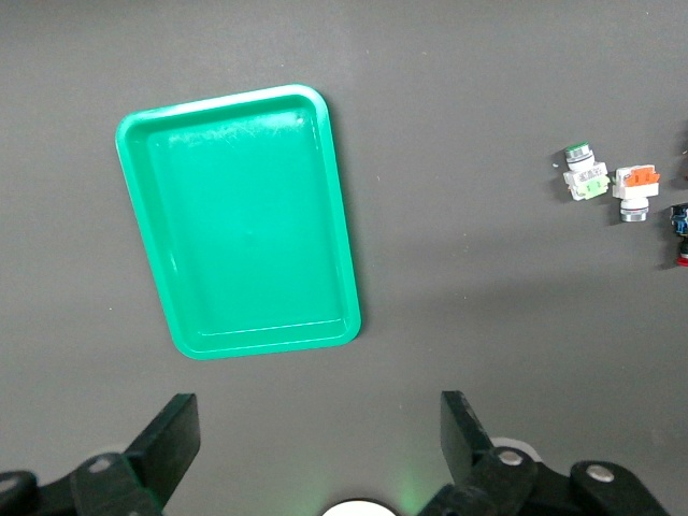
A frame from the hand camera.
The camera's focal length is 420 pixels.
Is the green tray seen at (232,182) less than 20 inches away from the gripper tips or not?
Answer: yes
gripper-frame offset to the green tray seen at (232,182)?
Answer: left: 5.5 inches / up: 5.2 inches / forward: 15.2 inches
